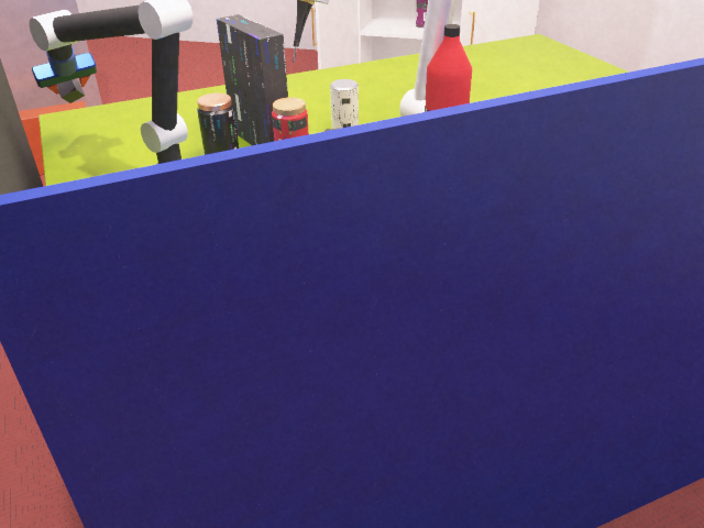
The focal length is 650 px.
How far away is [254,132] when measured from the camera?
1.486 metres

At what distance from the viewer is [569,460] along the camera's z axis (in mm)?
1263

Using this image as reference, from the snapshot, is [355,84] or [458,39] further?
[355,84]

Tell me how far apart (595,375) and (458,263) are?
454mm

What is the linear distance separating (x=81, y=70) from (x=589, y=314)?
3.797ft

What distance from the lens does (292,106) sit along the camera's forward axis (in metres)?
1.348

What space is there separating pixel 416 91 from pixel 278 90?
0.972 feet

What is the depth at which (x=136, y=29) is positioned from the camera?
1.162 metres

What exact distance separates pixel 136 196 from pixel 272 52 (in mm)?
814

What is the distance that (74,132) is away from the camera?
160.7cm

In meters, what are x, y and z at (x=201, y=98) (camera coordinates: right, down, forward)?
(-0.324, -0.357, 1.395)

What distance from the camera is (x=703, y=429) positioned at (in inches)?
56.88

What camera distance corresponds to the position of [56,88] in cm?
144.4

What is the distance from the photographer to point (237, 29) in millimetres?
1372

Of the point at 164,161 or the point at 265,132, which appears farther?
the point at 265,132

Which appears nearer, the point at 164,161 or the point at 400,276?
the point at 400,276

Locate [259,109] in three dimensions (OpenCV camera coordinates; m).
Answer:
(-0.205, -0.340, 1.423)
